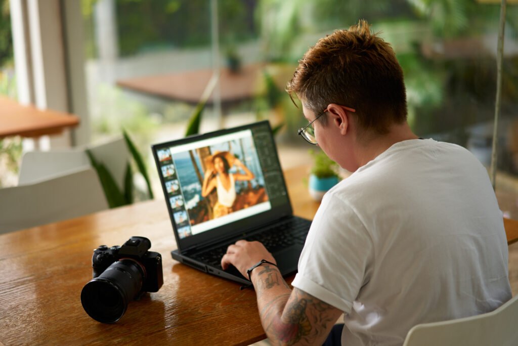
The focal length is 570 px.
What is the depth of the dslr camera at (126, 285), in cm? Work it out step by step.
Endpoints: (114, 245), (114, 323)
True span ~ 17.4 cm
Span in pixels = 323 - 245 = 78 px
Depth = focal length * true span / span in pixels = 570 * 17.4 / 78 = 127.2 cm
